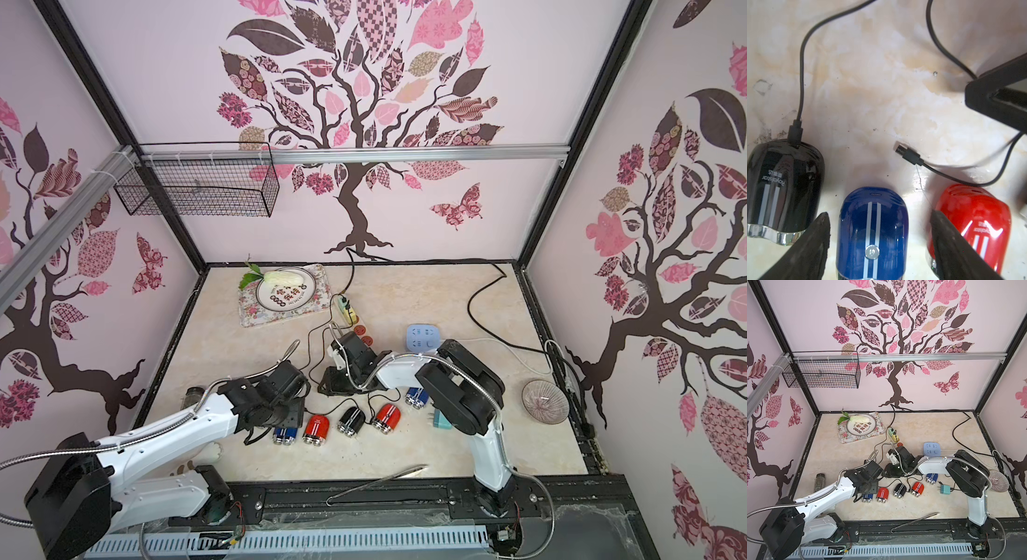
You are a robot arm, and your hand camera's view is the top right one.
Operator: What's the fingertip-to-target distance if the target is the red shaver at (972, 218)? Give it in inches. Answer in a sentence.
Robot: Right now, the red shaver at (972, 218) is 2.7 inches from the gripper tips.
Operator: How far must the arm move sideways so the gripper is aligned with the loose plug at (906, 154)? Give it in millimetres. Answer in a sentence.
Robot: With respect to the gripper tips, the lateral displacement of the loose plug at (906, 154) is 24 millimetres to the right.
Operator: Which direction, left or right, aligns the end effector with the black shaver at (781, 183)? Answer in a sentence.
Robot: With respect to the fingers, the black shaver at (781, 183) is located on the left.
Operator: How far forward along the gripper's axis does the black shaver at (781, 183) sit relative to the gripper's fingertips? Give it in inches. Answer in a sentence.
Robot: Counting only the direction the gripper points, the black shaver at (781, 183) is ahead of the jaw tips by 0.7 inches.
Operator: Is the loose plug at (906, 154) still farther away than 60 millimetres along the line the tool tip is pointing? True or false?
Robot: false
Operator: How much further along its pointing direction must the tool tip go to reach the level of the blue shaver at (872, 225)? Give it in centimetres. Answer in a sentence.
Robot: Along the gripper's pointing direction, the blue shaver at (872, 225) lies ahead of the fingertips by 0.8 centimetres.
